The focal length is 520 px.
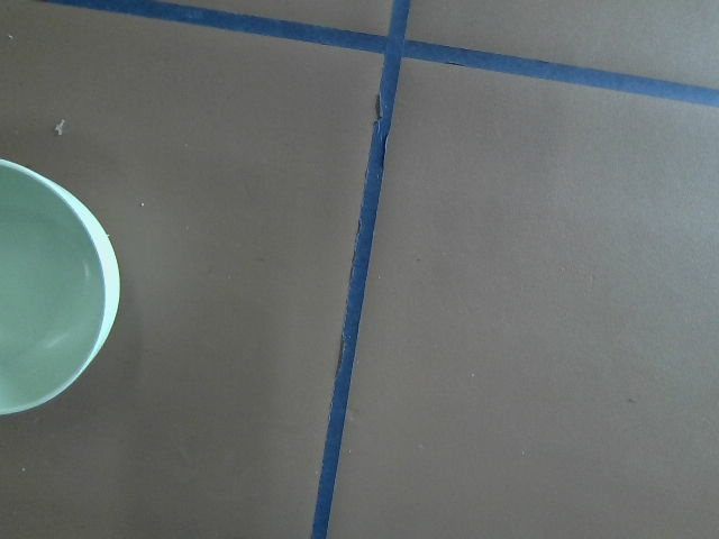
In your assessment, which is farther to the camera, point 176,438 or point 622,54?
point 176,438

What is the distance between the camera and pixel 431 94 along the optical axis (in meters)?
0.31

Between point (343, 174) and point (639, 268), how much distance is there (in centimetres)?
19.1

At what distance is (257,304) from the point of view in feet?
1.05

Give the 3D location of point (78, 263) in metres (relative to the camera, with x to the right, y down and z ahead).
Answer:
(-0.167, -0.003, 0.306)

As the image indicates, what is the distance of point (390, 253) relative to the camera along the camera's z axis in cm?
31.8

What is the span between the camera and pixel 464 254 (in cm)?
31.8

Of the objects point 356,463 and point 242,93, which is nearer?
point 242,93

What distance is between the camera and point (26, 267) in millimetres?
306

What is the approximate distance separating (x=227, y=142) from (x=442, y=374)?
0.19 metres

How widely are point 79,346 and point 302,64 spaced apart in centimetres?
20.9

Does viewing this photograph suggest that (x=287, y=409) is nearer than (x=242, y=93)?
No

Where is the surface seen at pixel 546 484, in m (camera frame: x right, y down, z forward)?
(0.119, 0.140, 0.334)

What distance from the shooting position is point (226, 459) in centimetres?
33.1

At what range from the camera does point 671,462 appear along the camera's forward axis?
33.3 centimetres

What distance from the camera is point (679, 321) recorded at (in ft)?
1.06

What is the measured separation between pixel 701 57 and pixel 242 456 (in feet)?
1.22

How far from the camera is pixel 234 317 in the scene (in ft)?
1.06

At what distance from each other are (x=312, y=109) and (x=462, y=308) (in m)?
0.15

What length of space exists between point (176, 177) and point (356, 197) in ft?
0.36

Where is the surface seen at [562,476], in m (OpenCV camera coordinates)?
(0.129, 0.134, 0.333)
